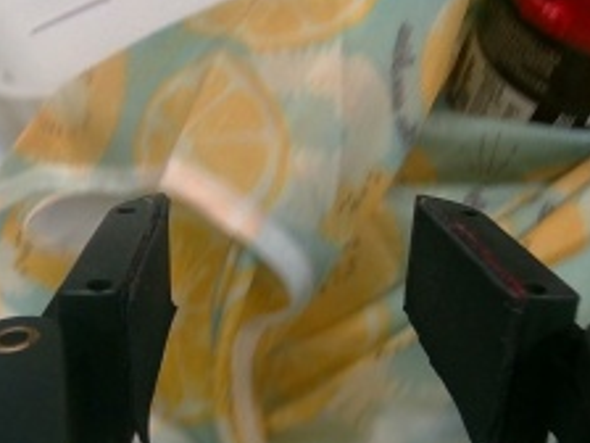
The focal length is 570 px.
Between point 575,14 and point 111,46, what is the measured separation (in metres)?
0.15

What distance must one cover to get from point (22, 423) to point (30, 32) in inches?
7.97

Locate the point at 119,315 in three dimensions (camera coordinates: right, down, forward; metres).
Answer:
(-0.021, 0.011, 0.067)

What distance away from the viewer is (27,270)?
11.8 centimetres

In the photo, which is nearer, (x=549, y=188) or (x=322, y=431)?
(x=322, y=431)

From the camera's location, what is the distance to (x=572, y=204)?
160 millimetres

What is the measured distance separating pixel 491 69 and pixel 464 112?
0.054ft

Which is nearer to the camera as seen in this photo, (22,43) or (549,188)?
(549,188)

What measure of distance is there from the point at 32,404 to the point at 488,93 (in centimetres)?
14.8

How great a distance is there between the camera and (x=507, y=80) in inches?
6.25

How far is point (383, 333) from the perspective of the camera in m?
0.13

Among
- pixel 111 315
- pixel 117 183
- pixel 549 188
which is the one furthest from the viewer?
pixel 549 188

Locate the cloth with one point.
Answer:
(259, 220)

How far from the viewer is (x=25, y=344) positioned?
0.06m

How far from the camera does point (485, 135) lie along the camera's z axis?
16.6 centimetres

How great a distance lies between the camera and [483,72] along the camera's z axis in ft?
0.54

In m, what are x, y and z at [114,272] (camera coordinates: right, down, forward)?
(-0.023, 0.007, 0.071)

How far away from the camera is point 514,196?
170mm
